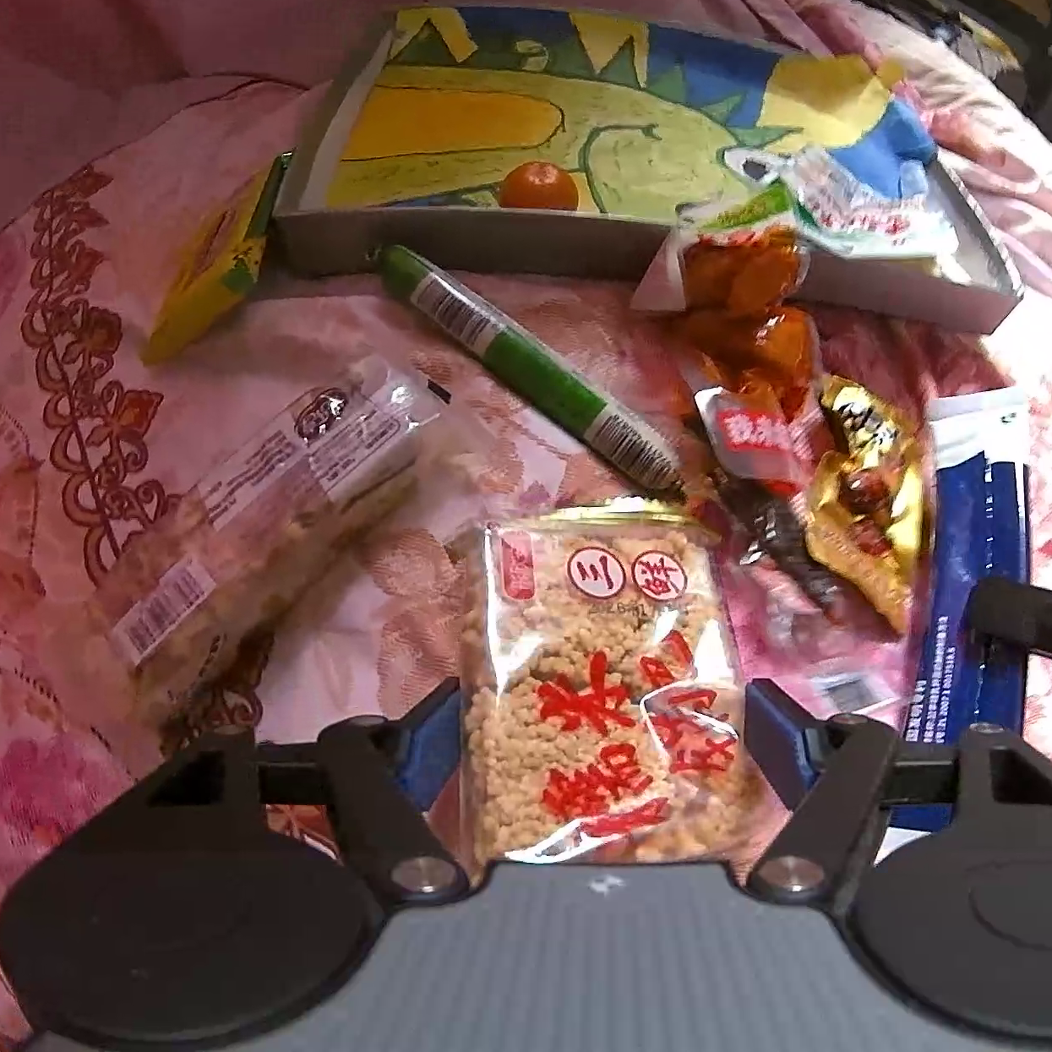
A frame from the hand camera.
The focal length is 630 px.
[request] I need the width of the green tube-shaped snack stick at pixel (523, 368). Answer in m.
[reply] 0.019
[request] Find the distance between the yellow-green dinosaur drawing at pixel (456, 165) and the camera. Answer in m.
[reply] 0.258
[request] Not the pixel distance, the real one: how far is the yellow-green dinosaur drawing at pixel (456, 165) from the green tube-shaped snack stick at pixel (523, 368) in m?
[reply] 0.144
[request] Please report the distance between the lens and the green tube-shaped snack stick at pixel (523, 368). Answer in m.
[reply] 0.203
